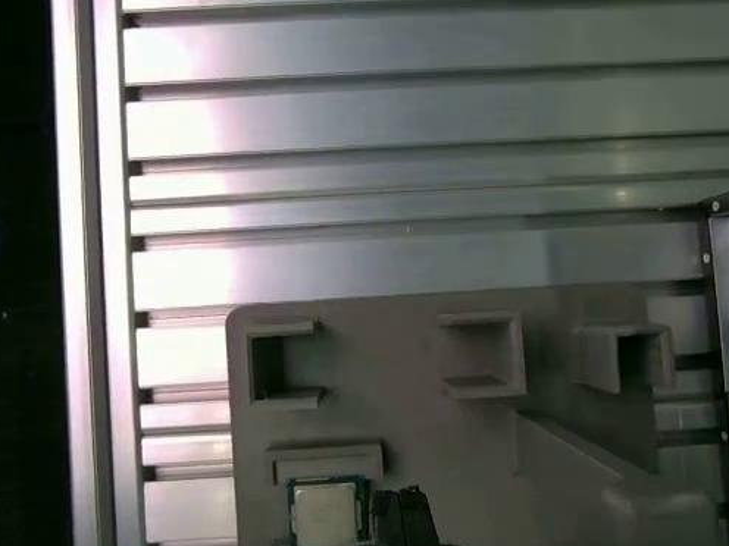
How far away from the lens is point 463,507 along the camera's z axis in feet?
0.961

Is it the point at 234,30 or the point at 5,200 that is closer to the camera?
the point at 234,30

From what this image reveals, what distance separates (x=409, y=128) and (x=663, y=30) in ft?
0.494

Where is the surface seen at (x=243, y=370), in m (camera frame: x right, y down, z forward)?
(-0.054, 0.043, 0.256)

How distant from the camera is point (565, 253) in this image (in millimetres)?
308

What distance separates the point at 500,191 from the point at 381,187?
0.063 metres

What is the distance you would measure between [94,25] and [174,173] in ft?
0.298

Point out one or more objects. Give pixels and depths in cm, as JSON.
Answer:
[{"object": "cpu", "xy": [325, 515], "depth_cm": 27.8}, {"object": "tray", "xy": [397, 441], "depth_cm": 29.4}]

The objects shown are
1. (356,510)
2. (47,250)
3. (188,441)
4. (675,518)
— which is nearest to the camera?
(675,518)

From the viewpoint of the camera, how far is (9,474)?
3.659ft

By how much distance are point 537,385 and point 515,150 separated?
12.5cm

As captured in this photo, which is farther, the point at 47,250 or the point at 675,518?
the point at 47,250

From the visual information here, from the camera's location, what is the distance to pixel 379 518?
13.8cm

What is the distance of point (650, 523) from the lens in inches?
6.16

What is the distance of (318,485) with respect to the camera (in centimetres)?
28.0

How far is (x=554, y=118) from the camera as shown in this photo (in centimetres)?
31.3

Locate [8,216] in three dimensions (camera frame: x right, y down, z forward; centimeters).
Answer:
(-70.3, -11.2, 114.0)

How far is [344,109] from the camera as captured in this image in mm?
310
